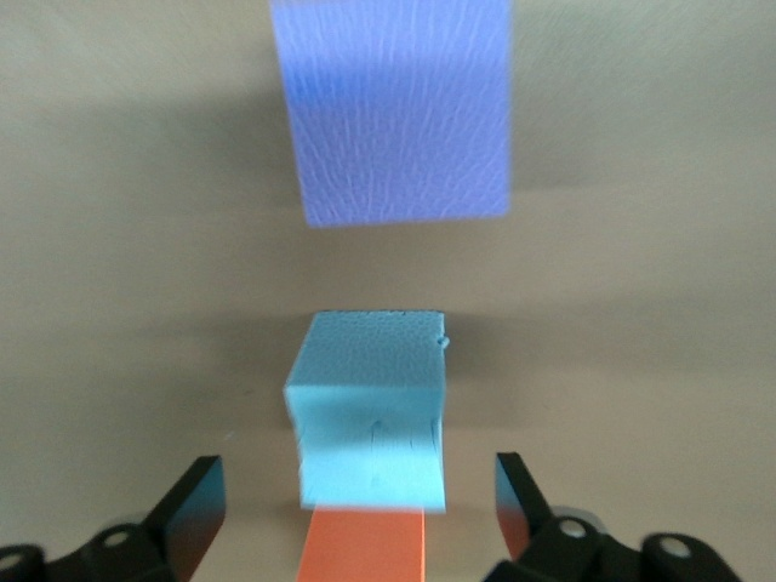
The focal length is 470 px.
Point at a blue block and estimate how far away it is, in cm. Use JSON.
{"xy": [365, 387], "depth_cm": 16.9}
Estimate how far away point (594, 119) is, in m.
0.178
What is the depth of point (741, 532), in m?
0.259
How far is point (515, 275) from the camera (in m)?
0.208
